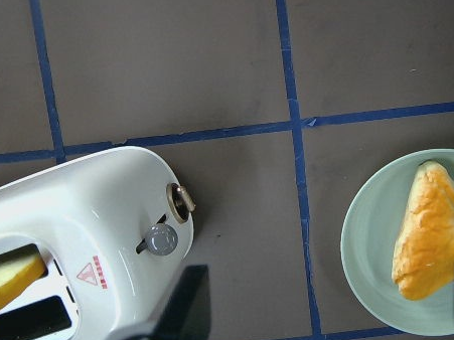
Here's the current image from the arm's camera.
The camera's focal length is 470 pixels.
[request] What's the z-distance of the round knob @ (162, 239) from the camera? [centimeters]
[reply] 34.7 centimeters.
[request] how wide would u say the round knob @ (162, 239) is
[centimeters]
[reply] 2.4 centimeters.
